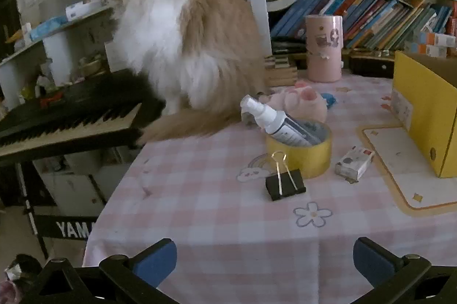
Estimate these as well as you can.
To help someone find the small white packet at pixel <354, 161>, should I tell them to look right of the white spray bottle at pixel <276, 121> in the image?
Yes.
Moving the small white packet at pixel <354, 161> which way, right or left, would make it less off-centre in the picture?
Left.
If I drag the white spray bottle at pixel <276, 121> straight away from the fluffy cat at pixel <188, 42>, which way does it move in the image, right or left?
Right.
